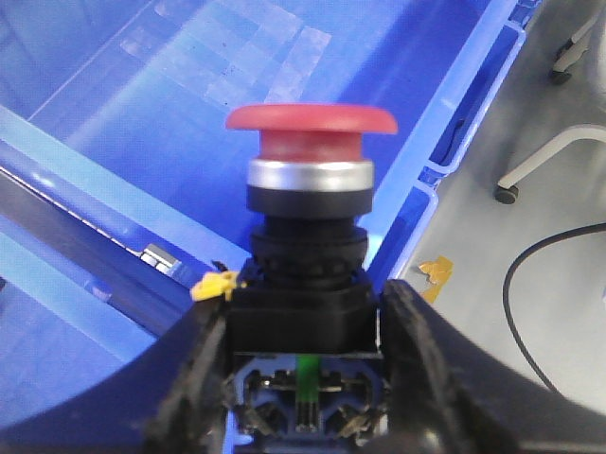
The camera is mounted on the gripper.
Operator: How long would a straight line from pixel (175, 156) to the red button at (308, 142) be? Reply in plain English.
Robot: A string stretched from pixel (175, 156) to the red button at (308, 142) would measure 336 millimeters.
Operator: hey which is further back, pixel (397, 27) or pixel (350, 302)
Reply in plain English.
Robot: Of pixel (397, 27) and pixel (350, 302), the camera is farther from pixel (397, 27).
